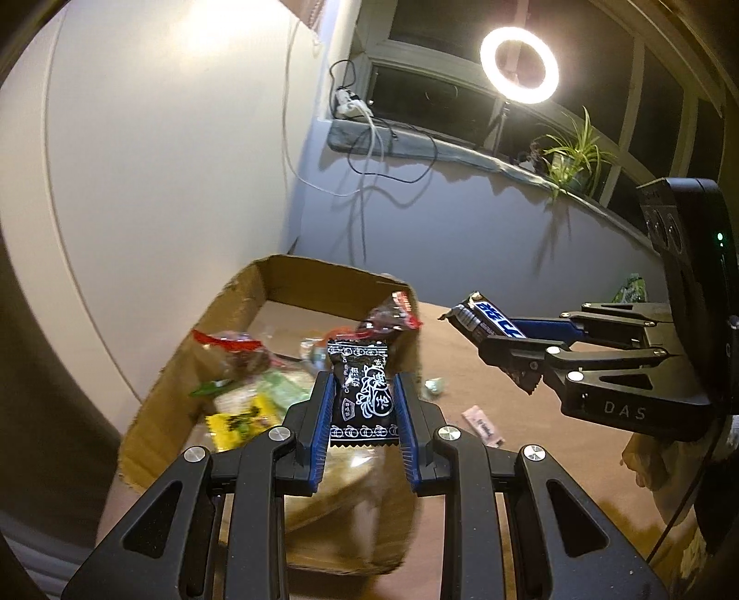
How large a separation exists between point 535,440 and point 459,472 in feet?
0.782

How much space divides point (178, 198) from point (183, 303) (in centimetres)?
11.0

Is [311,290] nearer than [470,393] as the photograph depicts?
No

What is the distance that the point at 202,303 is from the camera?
30.0cm

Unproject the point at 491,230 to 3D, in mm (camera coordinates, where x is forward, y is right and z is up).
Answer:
(698, 341, 210)

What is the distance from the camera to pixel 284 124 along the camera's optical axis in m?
0.401

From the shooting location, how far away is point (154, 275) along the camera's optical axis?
0.642 ft

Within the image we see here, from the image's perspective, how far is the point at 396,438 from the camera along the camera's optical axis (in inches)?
4.35

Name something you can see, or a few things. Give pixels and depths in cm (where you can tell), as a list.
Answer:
- ring light [520,65]
- cardboard box [222,314]: 22.8 cm
- black candy packet [364,397]: 11.8 cm
- plant [573,157]: 55.6 cm
- pink wrapper [483,420]: 24.2 cm
- small green candy [434,386]: 26.6 cm

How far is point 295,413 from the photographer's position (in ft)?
0.327

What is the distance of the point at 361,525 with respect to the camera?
6.04 inches

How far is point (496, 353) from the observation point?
0.151 meters

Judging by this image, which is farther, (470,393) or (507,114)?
(507,114)

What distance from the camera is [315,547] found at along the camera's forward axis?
135 mm

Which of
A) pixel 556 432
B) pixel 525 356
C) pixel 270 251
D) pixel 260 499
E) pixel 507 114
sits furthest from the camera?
pixel 507 114

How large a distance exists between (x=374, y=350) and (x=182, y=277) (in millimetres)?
225

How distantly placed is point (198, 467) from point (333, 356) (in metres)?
0.081

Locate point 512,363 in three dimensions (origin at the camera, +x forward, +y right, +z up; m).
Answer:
(0.139, 0.081, -0.030)
